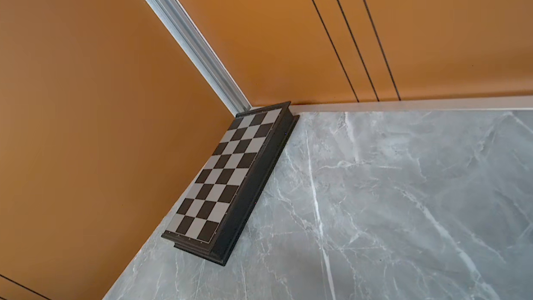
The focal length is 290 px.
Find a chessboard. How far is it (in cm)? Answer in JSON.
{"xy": [206, 224], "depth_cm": 49.0}
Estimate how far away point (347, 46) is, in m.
0.449
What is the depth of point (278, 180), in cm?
50.0
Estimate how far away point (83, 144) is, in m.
0.620
